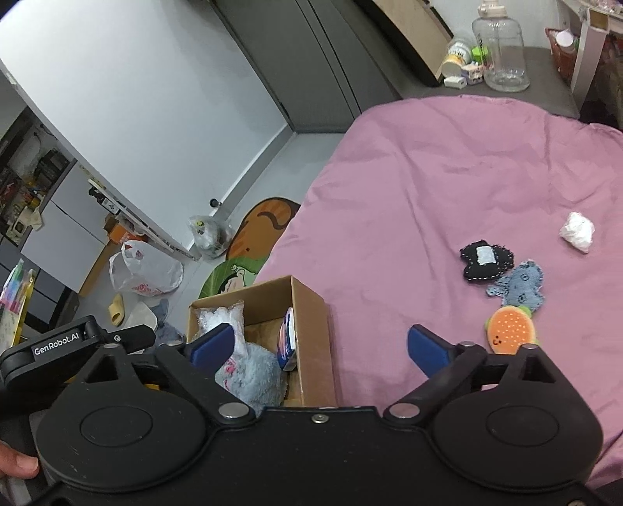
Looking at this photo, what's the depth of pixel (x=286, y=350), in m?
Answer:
It's about 0.297 meters away.
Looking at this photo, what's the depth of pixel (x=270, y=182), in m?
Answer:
It's about 1.422 meters away.
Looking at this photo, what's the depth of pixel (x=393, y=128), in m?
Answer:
It's about 0.485 meters away.
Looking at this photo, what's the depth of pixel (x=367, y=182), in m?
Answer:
It's about 0.451 meters away.
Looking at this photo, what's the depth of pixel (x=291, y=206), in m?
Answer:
It's about 1.239 meters away.
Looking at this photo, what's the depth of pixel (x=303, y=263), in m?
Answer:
It's about 0.429 meters away.
